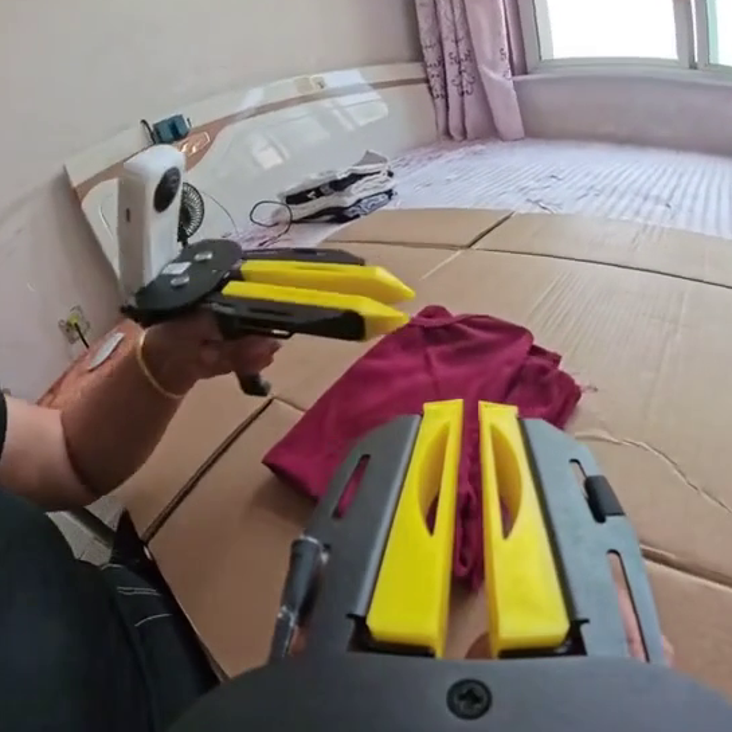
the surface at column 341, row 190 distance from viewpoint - 158.6 cm
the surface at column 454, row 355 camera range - 54.0 cm
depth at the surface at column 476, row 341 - 53.3 cm
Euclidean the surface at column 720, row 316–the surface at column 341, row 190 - 149.5 cm
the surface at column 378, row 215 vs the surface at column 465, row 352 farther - the surface at column 378, row 215
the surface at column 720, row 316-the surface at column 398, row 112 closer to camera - the surface at column 720, row 316
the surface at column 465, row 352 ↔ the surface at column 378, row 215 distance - 112.2 cm
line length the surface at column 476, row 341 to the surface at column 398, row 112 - 281.8 cm
